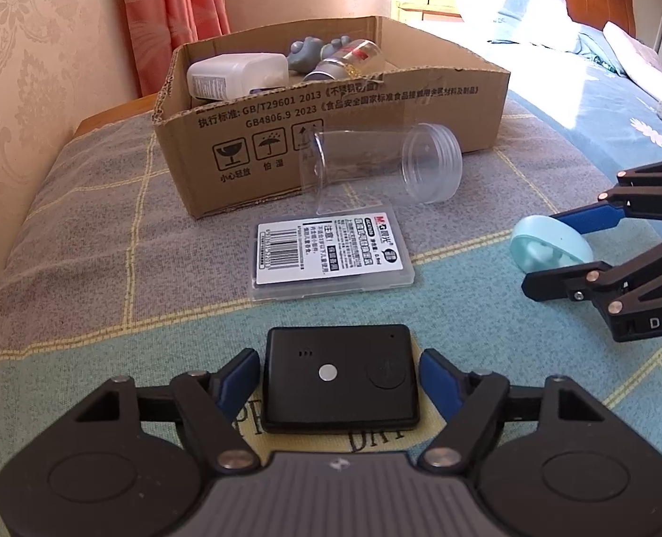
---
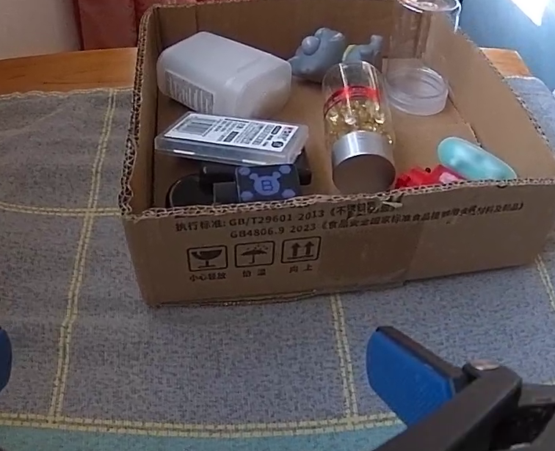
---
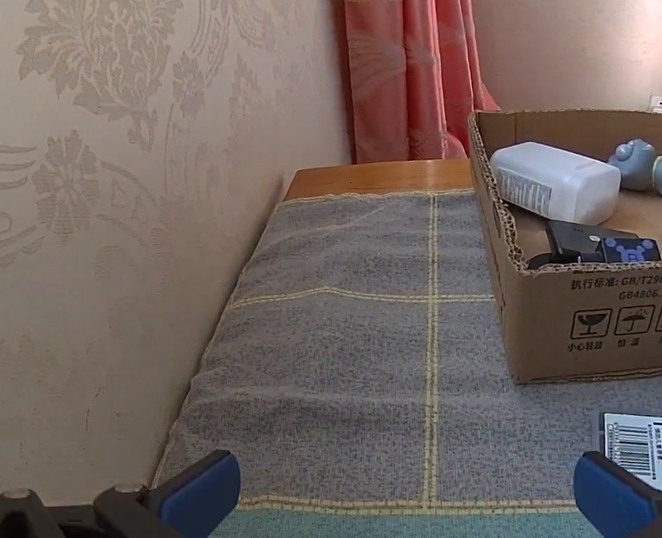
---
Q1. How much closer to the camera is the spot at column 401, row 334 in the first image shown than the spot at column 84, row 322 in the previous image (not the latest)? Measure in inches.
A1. 5.3 in

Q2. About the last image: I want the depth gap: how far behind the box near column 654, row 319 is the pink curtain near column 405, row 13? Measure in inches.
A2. 22.6 in

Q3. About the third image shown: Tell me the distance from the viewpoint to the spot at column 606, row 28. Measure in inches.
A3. 47.2 in

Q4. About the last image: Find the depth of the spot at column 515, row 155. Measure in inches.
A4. 14.2 in

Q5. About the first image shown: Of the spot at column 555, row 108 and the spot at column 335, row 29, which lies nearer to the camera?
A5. the spot at column 335, row 29

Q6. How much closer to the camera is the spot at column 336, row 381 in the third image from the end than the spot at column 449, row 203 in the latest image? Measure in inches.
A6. 11.0 in

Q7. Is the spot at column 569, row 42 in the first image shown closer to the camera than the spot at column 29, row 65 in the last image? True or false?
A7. false

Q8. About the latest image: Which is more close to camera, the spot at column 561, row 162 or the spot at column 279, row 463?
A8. the spot at column 279, row 463

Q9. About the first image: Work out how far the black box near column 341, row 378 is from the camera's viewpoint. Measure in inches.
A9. 5.8 in

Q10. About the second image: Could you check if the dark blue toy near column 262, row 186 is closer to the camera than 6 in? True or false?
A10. false

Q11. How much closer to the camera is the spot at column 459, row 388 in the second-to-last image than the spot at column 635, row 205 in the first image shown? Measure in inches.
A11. 2.0 in

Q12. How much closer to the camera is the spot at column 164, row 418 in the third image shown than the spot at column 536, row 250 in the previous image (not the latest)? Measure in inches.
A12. 2.0 in

